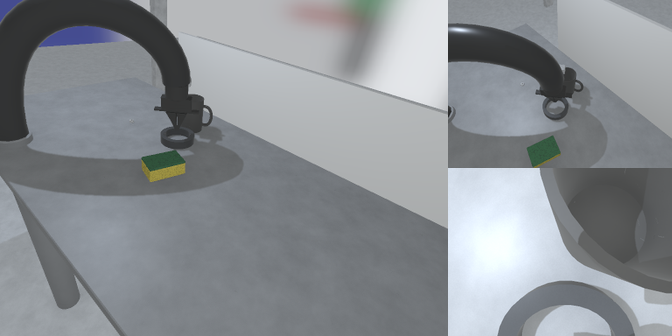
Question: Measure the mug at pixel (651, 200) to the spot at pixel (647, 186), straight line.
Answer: approximately 1.1 cm

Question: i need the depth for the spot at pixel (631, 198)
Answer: approximately 14.6 cm

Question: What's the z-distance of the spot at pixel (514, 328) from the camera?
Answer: approximately 12.6 cm

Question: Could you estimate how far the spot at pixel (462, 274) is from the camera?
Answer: approximately 15.4 cm

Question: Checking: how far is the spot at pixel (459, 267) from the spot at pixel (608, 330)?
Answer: approximately 13.8 cm

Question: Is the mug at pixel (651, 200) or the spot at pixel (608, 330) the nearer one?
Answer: the mug at pixel (651, 200)

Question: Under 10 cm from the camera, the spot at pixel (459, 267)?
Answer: no

